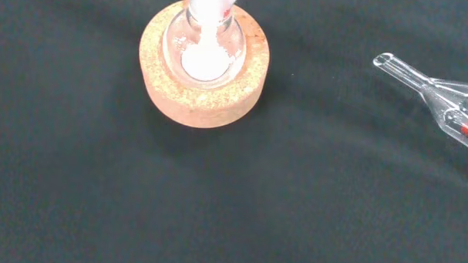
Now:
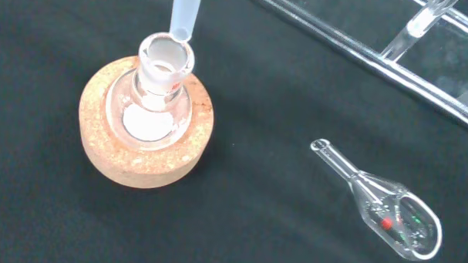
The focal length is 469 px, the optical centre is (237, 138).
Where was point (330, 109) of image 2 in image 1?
[388, 24]
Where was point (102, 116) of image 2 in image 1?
[161, 61]
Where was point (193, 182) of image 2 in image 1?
[258, 116]
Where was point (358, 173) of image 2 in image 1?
[429, 80]
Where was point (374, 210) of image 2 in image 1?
[451, 118]
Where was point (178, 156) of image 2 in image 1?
[240, 89]
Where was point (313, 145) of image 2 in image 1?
[375, 60]
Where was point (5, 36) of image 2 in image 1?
[60, 7]
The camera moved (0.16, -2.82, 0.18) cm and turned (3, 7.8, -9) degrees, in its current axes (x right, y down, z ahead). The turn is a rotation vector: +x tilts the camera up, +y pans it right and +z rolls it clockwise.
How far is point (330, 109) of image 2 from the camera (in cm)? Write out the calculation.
Match in image 1: (388, 24)
Lens distortion: small
With the camera's turn undone = (388, 24) rotated by (-3, -7.8, 9) degrees = (332, 72)
Parallax in y = 72 − 109 = -37 px
Pixels from centre = 72 − 138 = -66 px
Depth = (focal length × move down − pixels from centre × move ahead) / parallax = (469 × (-2.82) − (-66) × 0.18) / (-37) = (-1322.58 − (-11.88)) / (-37) = -1310.7 / (-37) = 35.4 cm
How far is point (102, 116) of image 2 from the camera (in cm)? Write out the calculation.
Match in image 1: (161, 61)
Lens distortion: small
With the camera's turn undone = (161, 61) rotated by (-3, -7.8, 9) degrees = (106, 68)
Parallax in y = 68 − 116 = -48 px
Pixels from centre = 68 − 138 = -70 px
Depth = (focal length × move down − pixels from centre × move ahead) / parallax = (469 × (-2.82) − (-70) × 0.18) / (-48) = (-1322.58 − (-12.6)) / (-48) = -1309.98 / (-48) = 27.3 cm
